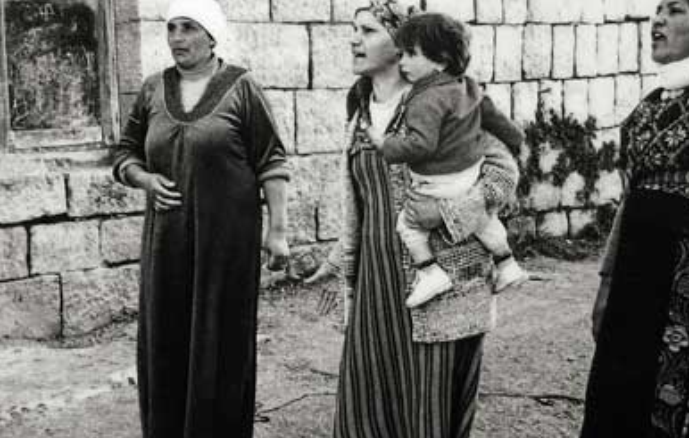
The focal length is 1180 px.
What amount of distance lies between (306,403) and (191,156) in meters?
1.82

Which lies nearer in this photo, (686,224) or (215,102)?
(686,224)

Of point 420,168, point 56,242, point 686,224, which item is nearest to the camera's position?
point 686,224

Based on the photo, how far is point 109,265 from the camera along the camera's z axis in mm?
6899

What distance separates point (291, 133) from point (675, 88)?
4636 mm

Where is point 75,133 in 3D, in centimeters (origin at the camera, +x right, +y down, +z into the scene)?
(-161, -52, 699)

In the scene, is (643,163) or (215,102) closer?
(643,163)

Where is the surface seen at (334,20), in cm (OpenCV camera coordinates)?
(-8, -133, 812)

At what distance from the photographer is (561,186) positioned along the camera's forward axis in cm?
1008

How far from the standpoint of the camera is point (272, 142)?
178 inches

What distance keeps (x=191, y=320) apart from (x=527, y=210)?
5.73 meters

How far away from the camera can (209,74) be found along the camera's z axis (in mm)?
4510

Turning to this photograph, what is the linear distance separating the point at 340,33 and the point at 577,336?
260 cm

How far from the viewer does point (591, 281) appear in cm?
893

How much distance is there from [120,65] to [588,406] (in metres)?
4.38

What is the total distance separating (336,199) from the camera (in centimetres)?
821

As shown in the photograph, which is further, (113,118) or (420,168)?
(113,118)

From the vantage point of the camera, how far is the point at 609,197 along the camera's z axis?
10583mm

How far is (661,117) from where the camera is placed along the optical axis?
344 cm

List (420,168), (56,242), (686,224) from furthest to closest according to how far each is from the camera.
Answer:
(56,242) → (420,168) → (686,224)

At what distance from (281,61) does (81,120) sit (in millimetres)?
1467

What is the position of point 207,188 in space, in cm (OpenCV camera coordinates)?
(-51, -11, 440)

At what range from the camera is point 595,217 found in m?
10.5
